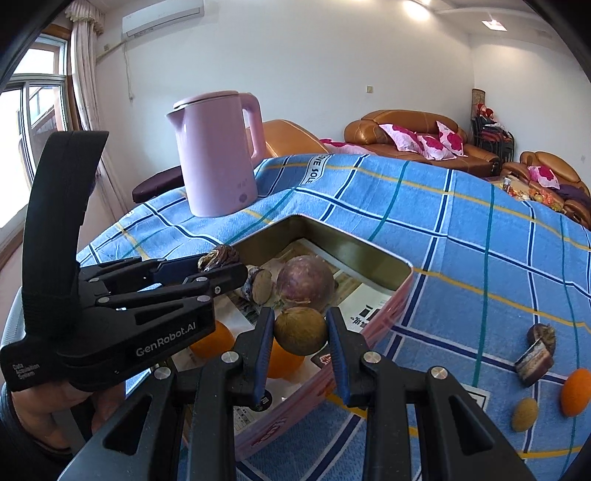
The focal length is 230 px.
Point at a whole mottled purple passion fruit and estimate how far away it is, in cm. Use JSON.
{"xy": [305, 284], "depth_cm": 16.9}
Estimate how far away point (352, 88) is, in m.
1.956
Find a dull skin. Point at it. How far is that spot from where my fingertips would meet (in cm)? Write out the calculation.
Where the fingertips would meet: pixel (299, 317), depth ≈ 12.9 cm
Dull skin: pixel (300, 336), depth ≈ 10.5 cm
Ahead = object depth - fingertip depth = 10.5 - 12.9 = -2.4 cm
Right of the fingertips ≈ 0.0 cm
Down from the fingertips ≈ 0.3 cm
Total distance = sqrt(ahead^2 + right^2 + down^2) = sqrt((-2.4)^2 + 0.0^2 + 0.3^2) = 2.4 cm
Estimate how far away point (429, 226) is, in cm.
26.9
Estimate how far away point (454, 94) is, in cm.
221.7
